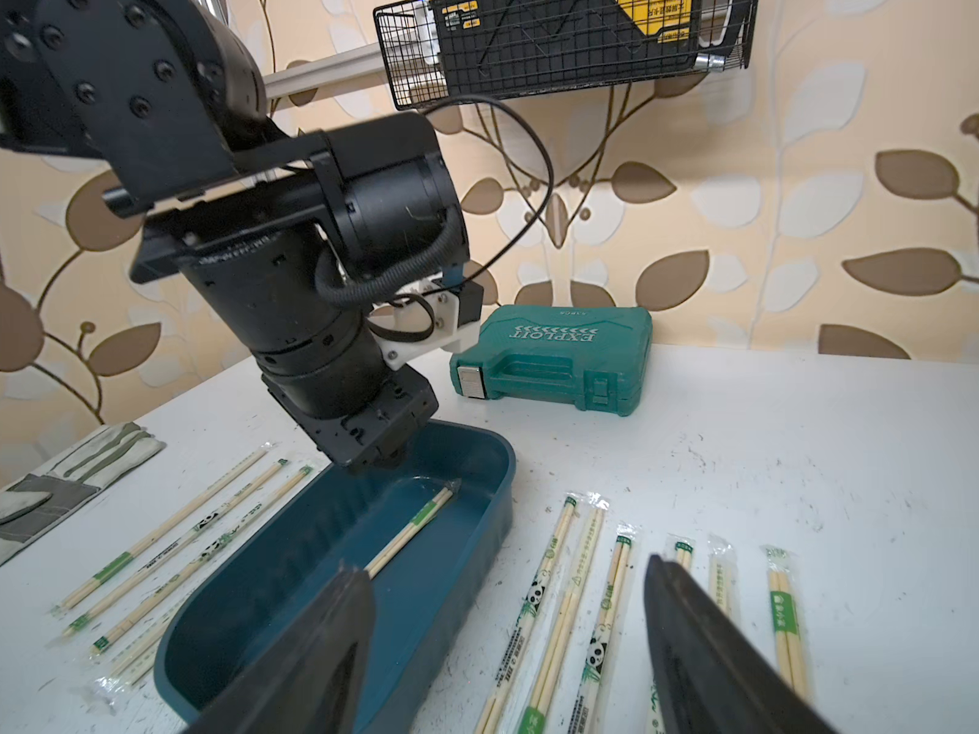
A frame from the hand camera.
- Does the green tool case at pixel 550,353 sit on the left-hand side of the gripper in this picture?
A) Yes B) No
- B
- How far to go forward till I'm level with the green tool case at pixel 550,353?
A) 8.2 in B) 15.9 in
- B
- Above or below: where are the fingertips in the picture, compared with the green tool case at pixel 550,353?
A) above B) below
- B
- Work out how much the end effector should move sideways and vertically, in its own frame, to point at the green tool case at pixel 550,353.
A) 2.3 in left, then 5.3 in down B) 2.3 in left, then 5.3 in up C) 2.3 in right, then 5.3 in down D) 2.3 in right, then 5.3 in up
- C
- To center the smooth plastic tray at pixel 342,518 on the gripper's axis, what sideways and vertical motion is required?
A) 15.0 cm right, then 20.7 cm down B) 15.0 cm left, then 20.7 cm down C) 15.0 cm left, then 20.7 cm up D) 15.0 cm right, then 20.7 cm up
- B
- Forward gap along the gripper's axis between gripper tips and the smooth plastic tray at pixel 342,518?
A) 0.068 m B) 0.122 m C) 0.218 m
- C
